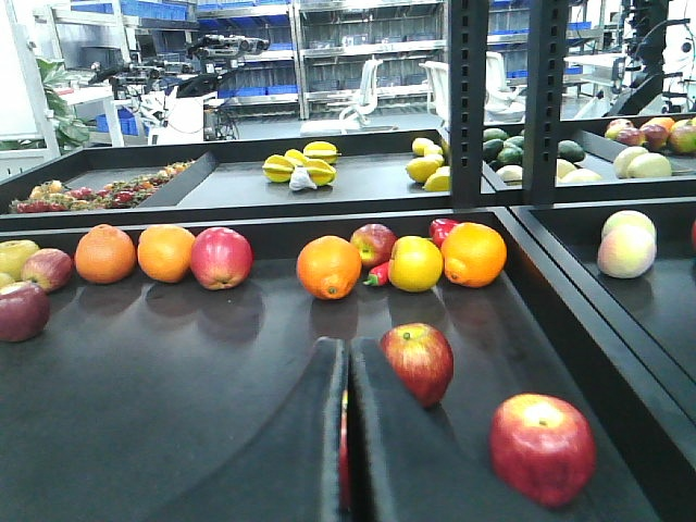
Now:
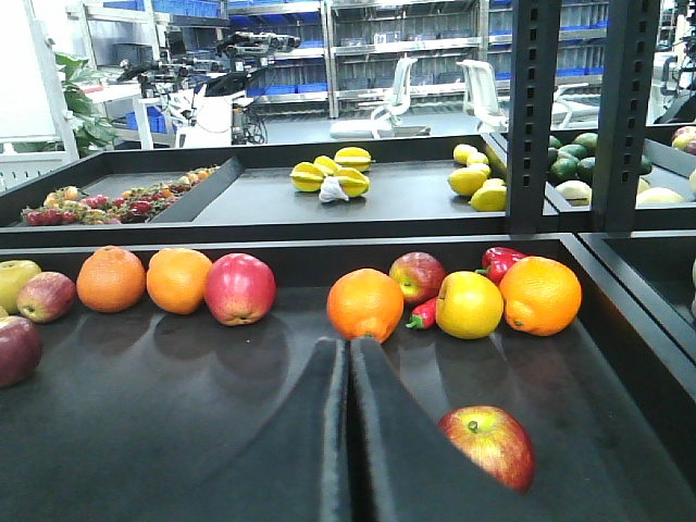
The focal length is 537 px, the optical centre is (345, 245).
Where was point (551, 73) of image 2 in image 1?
[482, 71]
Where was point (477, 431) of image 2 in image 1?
[410, 338]
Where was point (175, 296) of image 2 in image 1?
[164, 265]
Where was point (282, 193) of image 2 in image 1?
[255, 183]
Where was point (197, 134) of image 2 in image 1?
[169, 134]
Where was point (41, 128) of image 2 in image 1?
[24, 127]
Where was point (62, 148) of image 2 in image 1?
[44, 145]
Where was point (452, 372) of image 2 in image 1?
[401, 316]
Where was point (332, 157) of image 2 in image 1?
[301, 150]
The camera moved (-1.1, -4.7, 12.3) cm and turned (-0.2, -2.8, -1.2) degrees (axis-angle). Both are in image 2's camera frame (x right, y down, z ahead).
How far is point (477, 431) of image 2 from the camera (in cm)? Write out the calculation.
Same point in image 1: (410, 338)
Lens distortion: small
With the camera's turn undone = (410, 338) rotated by (0.2, 2.8, 1.2) degrees = (435, 338)
Parallax in y = 338 − 431 = -93 px
Pixels from centre = 338 − 245 = 93 px
Depth = (focal length × move down − pixels from centre × move ahead) / parallax = (537 × (-4.7) − 93 × 12.3) / (-93) = (-2523.9 − 1143.9) / (-93) = -3667.8 / (-93) = 39.4 cm
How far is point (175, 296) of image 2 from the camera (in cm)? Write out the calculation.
Same point in image 1: (164, 265)
Lens distortion: small
With the camera's turn undone = (164, 265) rotated by (0.2, 2.8, 1.2) degrees = (192, 259)
Parallax in y = 259 − 296 = -37 px
Pixels from centre = 259 − 245 = 14 px
Depth = (focal length × move down − pixels from centre × move ahead) / parallax = (537 × (-4.7) − 14 × 12.3) / (-37) = (-2523.9 − 172.2) / (-37) = -2696.1 / (-37) = 72.9 cm
